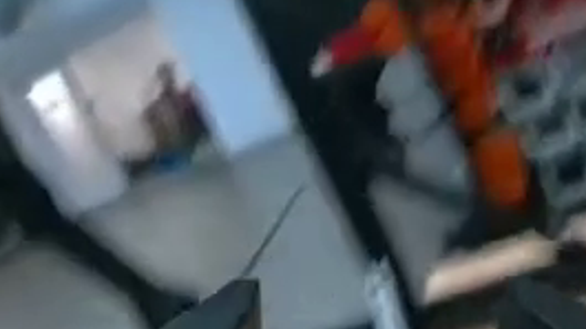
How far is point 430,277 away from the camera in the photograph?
889mm

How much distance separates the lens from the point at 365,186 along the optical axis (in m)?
0.753

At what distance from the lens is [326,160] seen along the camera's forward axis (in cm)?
74.4

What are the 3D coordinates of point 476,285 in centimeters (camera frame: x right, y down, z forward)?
(21.2, 14.1, 81.7)

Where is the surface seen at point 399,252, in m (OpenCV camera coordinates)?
(0.116, 0.097, 0.774)

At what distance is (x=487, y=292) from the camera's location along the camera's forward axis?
2.622 ft

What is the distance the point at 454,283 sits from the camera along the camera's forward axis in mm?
846

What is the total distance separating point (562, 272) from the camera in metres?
0.756

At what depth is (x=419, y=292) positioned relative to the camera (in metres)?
0.805

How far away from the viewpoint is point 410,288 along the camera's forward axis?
2.569ft

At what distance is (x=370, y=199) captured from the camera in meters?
0.756
